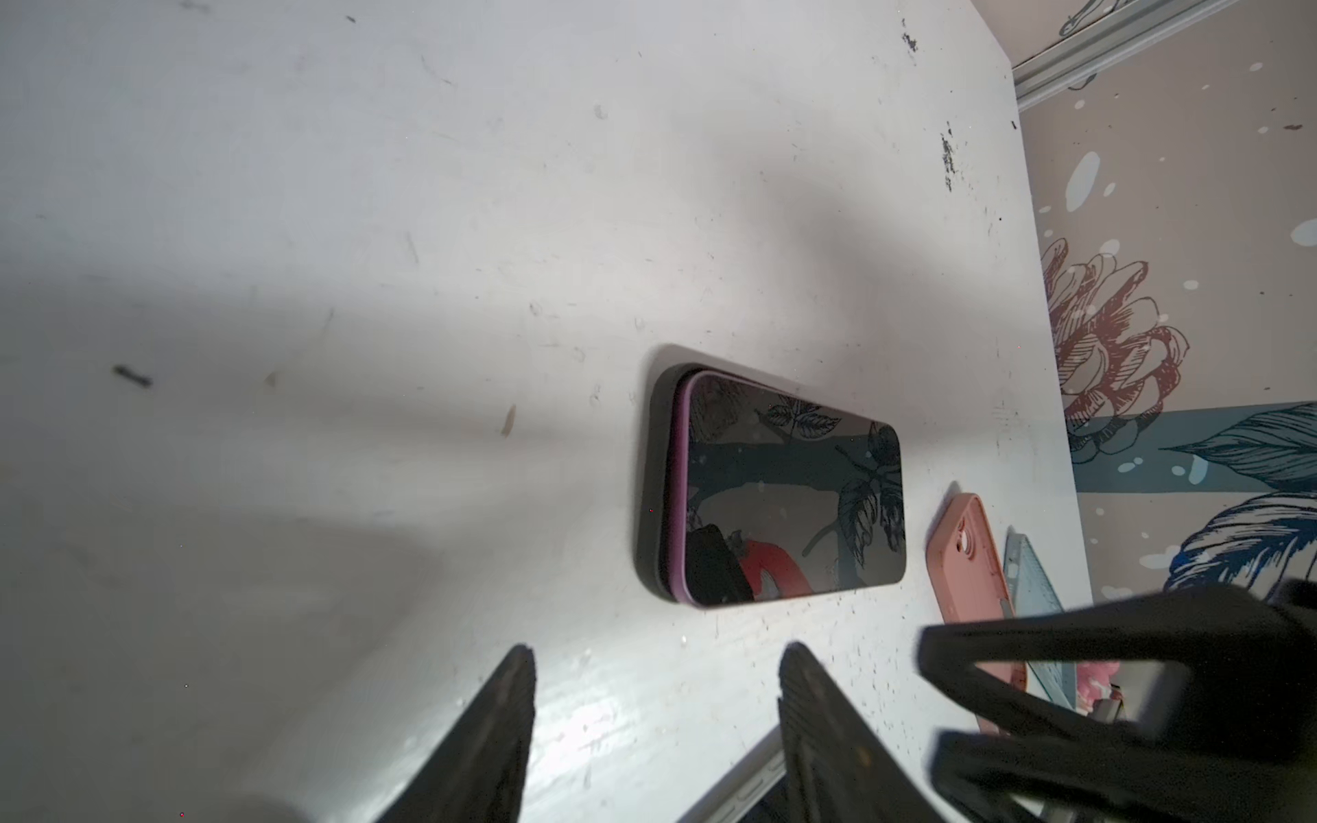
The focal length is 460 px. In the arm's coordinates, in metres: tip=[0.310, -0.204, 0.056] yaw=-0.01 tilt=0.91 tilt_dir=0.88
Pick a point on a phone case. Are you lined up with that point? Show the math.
Phone case: pixel (967, 578)
Spot straight below the gripper: (548, 625)
Offset right in the image ≈ 0.299 m
Offset up in the image ≈ -0.016 m, after correcting for the viewing angle (in raw pixels, the point is above the landing spot)
Image right, in the arm's axes = (cos(yaw), sin(yaw)) = (cos(-0.01), sin(-0.01)) = (1.000, -0.010)
Image up, in the arm's axes = (-sin(yaw), cos(yaw)) = (0.010, 1.000)
Move = offset right × image right + offset up × image up = 0.299 × (1.000, -0.010) + (-0.016) × (0.010, 1.000) = (0.299, -0.019) m
New position = tip + move = (0.310, -0.204) + (0.299, -0.019) = (0.609, -0.223) m
Length of the move = √(0.299² + (-0.019)²) = 0.300 m
Lined up (within 0.02 m)? 0.300 ≥ 0.02, so no
